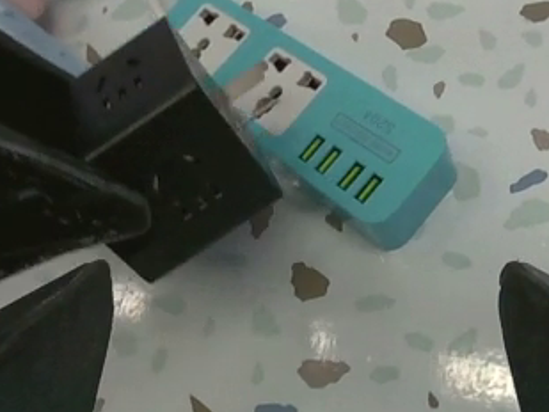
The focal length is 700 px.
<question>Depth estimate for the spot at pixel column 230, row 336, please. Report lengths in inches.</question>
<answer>About 12 inches.</answer>
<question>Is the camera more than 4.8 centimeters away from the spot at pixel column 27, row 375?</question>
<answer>Yep.</answer>
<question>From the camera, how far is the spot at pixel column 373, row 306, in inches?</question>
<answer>About 11 inches.</answer>
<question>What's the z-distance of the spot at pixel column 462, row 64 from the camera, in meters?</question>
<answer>About 0.31 meters.</answer>
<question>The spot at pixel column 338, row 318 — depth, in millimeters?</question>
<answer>About 287 millimeters.</answer>
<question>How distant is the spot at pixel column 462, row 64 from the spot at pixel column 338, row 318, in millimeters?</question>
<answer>About 127 millimeters.</answer>
